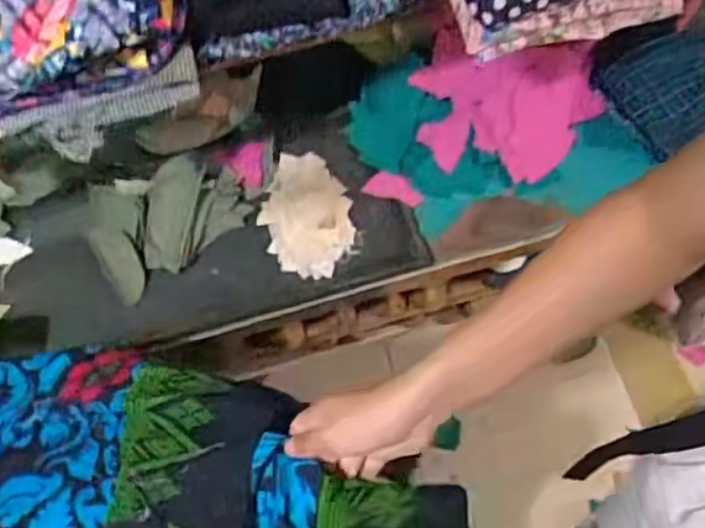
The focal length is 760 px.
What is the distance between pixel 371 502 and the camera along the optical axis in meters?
0.562

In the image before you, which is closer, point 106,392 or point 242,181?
point 106,392

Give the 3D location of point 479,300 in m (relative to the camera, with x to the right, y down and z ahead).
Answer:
(0.178, 0.051, 1.065)

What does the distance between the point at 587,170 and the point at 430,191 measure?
0.184 m

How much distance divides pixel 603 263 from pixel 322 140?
1.682ft

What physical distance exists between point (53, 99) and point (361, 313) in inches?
20.60

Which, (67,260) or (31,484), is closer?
(31,484)

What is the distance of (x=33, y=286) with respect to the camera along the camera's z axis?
0.856m

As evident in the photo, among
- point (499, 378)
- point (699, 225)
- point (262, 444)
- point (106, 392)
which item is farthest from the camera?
point (106, 392)

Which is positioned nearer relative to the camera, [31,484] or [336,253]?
[31,484]

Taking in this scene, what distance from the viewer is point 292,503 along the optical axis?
555 mm

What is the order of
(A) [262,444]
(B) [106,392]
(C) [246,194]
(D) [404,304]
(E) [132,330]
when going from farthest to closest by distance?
(D) [404,304] → (C) [246,194] → (E) [132,330] → (B) [106,392] → (A) [262,444]

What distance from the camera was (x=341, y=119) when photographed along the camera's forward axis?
3.038 ft

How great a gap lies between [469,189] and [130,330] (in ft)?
1.325

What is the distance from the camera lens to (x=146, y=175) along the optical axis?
0.926m

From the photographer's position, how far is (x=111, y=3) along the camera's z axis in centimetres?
56.3

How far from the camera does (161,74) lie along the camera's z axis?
64.2cm

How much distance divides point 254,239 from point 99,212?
19.1 centimetres

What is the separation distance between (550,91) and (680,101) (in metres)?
0.150

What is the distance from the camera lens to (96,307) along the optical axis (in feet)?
2.711

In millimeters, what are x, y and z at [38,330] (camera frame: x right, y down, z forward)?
(-337, 71, 827)

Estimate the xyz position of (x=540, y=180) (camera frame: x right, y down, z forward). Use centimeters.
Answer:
(21.7, -9.6, 87.9)

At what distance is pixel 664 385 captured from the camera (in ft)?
4.557
